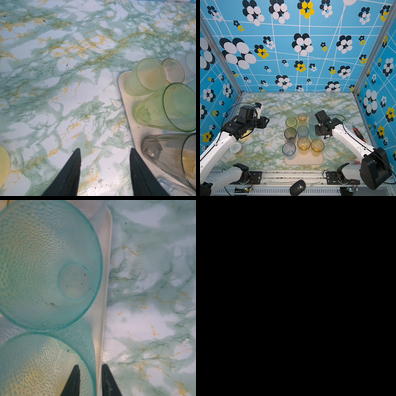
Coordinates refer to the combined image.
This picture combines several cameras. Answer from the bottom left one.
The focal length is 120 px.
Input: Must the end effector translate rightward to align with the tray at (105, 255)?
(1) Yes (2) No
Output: (1) Yes
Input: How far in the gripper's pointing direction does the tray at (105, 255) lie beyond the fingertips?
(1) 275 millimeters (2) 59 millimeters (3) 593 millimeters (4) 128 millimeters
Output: (4) 128 millimeters
